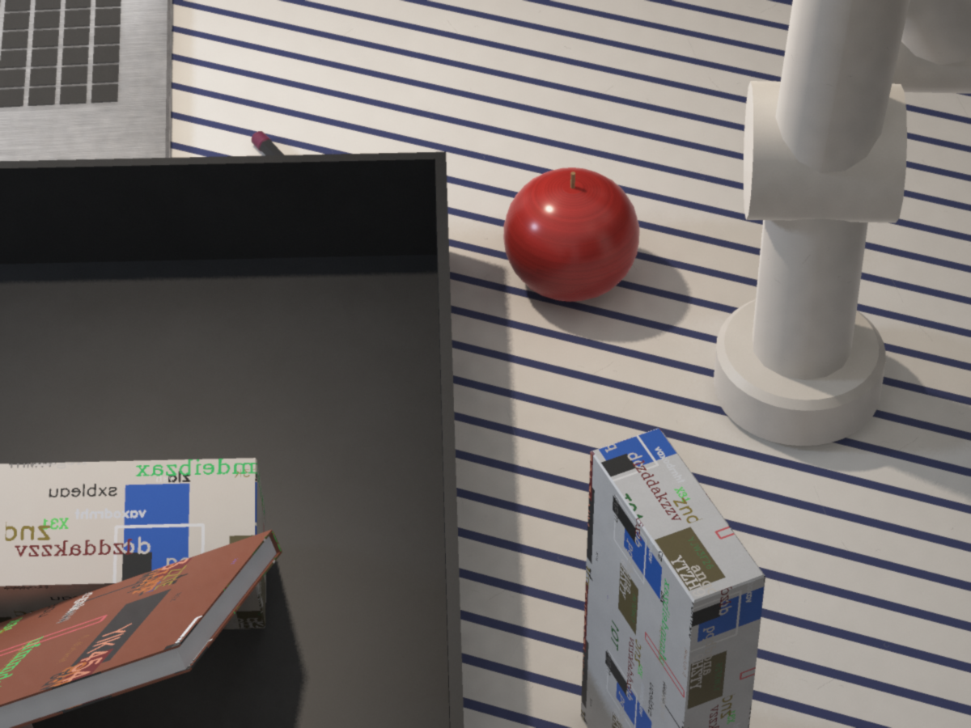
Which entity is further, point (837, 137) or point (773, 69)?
point (773, 69)

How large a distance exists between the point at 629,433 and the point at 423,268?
0.170 m

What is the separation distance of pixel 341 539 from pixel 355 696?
0.340ft

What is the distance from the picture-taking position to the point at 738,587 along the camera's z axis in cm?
113.5

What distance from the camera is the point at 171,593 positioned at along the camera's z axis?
1.225m

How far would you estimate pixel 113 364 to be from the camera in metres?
1.493

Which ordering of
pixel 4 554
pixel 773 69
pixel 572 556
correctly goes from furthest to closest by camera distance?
pixel 773 69, pixel 572 556, pixel 4 554

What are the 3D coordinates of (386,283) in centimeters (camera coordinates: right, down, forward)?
(-5.6, -4.6, 153.9)

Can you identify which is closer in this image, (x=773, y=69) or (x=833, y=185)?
(x=833, y=185)

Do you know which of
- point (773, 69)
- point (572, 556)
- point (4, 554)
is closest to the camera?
point (4, 554)

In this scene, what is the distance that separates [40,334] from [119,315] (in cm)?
4.5

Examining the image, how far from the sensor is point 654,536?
1.153 metres

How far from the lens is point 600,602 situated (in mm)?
1240

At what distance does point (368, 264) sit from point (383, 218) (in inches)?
1.22

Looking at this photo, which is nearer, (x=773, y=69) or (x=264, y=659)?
(x=264, y=659)

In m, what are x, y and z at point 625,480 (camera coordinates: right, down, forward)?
(0.061, 0.050, 1.176)

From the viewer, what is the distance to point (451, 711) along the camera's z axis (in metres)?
1.231

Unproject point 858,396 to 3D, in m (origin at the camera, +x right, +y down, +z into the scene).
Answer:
(0.198, 0.017, 1.434)

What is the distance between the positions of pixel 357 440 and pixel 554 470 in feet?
0.352

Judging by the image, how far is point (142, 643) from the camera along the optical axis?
45.51 inches

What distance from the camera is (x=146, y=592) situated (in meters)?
1.246

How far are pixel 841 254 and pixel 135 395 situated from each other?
39.2 cm

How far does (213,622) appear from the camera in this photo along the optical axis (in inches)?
46.26
